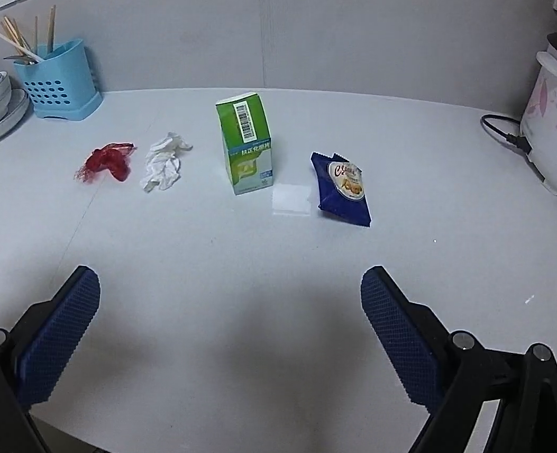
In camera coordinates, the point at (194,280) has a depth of 31.6 centimetres.
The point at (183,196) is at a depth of 38.0 centimetres.
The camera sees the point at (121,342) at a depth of 27.1 centimetres.
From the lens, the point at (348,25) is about 41.8 centimetres away.
